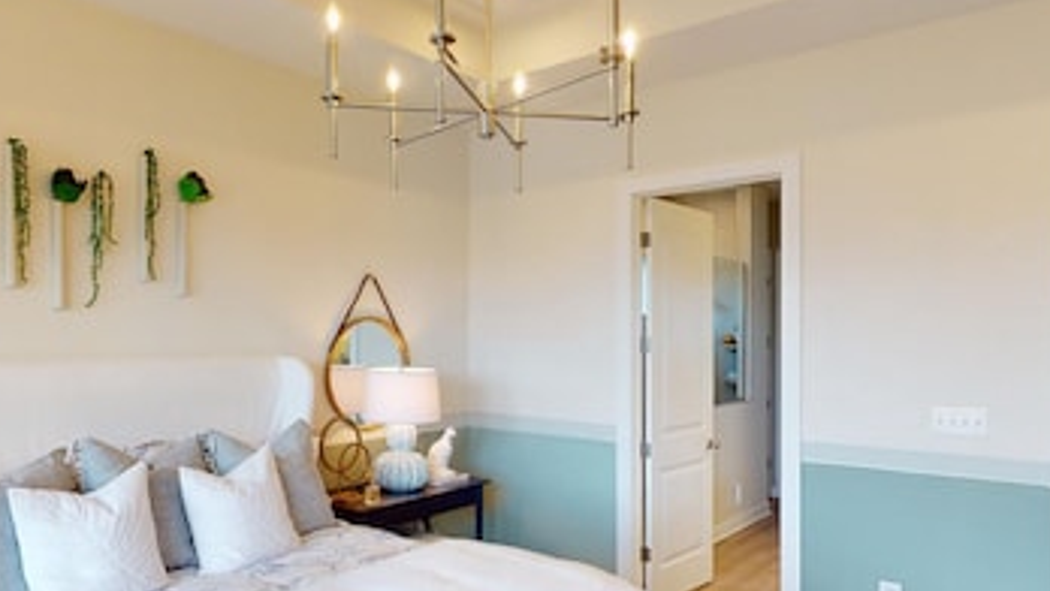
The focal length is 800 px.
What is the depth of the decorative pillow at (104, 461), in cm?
263.3
